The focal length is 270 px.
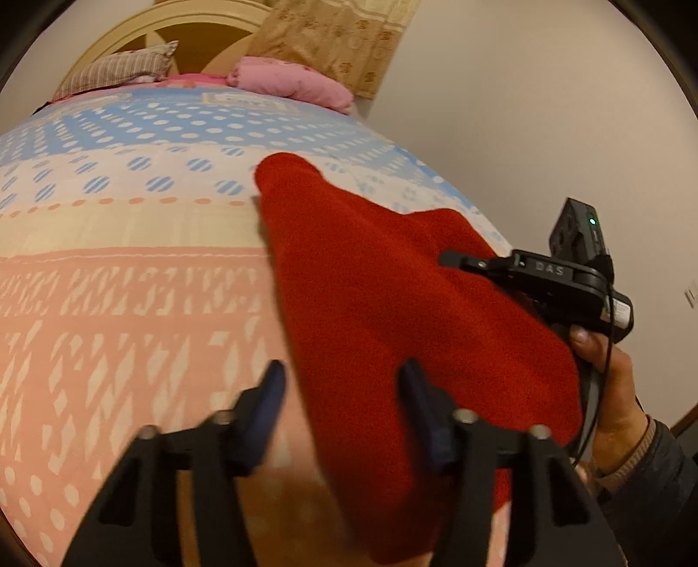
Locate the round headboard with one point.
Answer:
(196, 31)

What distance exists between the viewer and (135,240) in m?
0.148

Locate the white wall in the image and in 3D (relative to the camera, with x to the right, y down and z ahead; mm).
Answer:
(523, 109), at (1034, -1071, 951)

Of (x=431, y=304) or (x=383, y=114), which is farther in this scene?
(x=383, y=114)

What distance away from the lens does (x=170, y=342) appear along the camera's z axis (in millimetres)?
119

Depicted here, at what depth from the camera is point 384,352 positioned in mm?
119

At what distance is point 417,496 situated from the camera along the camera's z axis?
7.7 cm

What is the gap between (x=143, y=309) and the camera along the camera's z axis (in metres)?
0.122

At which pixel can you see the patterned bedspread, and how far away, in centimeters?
(130, 284), 12.7 centimeters

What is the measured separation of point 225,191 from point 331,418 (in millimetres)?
222

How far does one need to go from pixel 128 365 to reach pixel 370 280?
0.434ft

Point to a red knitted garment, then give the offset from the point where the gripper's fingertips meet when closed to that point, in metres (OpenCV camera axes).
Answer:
[392, 305], offset (0.025, -0.032, -0.004)

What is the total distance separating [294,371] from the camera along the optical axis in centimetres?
13.9

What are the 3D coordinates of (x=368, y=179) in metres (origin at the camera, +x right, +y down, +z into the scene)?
(0.043, -0.182, 0.381)

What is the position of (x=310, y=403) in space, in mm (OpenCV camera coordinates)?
(-15, 51, 124)

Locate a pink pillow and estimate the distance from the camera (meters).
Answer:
(287,80), 0.811 meters

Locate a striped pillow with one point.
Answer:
[117, 72]

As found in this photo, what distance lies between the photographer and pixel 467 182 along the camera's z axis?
56.31 inches

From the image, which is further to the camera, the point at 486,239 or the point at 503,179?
the point at 503,179

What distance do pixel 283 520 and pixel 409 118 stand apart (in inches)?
85.42

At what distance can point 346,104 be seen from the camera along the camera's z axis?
992 mm

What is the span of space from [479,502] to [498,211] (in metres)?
1.605

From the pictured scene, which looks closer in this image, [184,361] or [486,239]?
[184,361]
